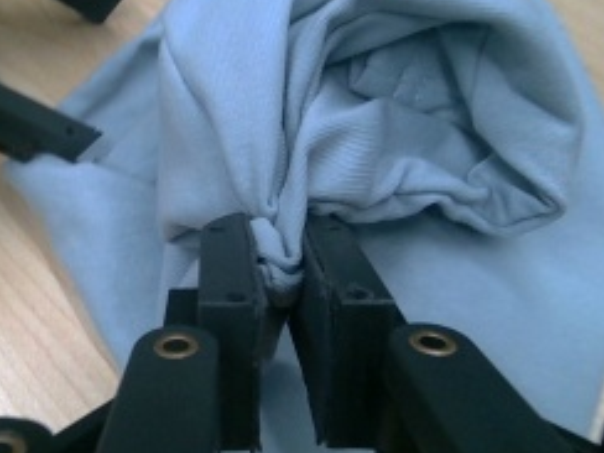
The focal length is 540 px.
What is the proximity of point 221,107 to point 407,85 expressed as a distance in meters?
0.056

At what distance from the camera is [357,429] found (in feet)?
0.265

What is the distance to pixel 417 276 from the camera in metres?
0.172

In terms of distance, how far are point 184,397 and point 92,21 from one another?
0.656ft

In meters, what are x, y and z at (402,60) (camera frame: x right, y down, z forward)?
(0.024, -0.041, 0.137)

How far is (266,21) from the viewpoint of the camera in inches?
4.26

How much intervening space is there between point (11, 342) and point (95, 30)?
0.133m

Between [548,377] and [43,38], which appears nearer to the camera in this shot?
[548,377]

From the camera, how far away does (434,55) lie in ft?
0.451

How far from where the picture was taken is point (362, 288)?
8.1 cm

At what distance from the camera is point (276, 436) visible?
0.445 ft

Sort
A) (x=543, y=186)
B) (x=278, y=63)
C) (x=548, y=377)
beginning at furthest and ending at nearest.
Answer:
1. (x=548, y=377)
2. (x=543, y=186)
3. (x=278, y=63)

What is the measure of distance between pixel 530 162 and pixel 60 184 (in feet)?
0.436

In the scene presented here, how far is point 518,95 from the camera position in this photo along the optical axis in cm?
12.5

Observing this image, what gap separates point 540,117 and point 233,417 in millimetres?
93

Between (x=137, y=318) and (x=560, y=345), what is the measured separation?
0.119 metres

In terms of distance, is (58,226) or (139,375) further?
(58,226)

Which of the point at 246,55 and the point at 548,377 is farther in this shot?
the point at 548,377

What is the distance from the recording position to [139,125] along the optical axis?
19.0 centimetres

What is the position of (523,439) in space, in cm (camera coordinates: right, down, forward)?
(2.1, 2.1, 5.7)

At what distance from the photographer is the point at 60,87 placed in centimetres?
19.7

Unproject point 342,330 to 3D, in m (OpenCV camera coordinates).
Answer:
(0.005, 0.015, 0.078)

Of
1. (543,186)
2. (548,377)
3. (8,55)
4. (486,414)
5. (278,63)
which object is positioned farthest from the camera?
(8,55)
